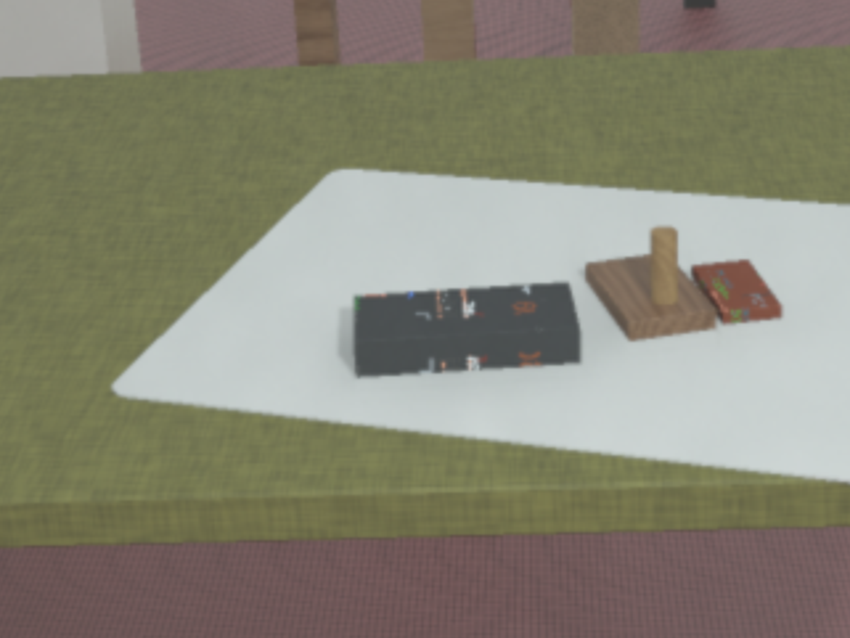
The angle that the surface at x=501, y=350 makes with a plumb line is 0°.
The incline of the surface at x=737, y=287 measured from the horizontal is 0°.
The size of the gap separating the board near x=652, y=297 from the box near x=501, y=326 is 22 millimeters.
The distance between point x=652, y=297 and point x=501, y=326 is 98 millimeters.
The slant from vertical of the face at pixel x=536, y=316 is 89°.
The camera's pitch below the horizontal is 26°.
